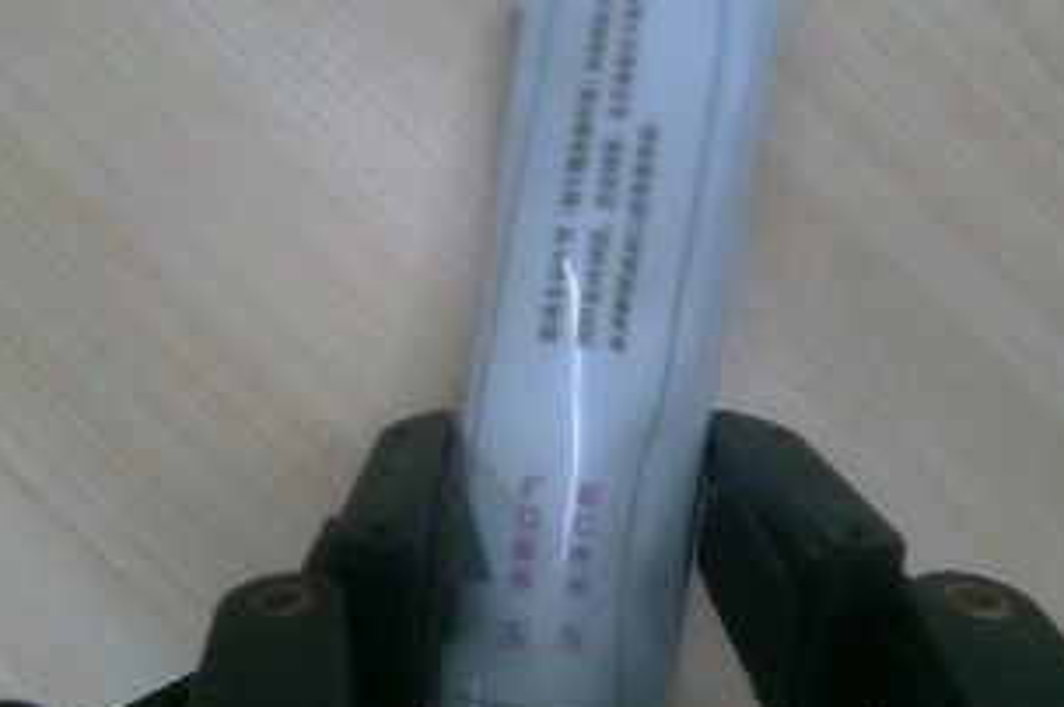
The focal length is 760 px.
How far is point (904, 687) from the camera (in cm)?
6.4
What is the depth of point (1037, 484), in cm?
12.7
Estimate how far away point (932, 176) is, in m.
0.129
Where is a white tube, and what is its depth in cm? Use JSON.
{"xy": [638, 85], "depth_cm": 10.2}
